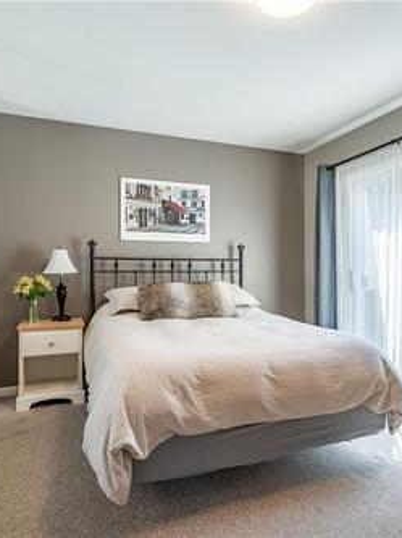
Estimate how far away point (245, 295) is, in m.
3.424
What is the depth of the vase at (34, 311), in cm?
308.2
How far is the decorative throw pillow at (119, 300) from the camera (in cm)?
308.1
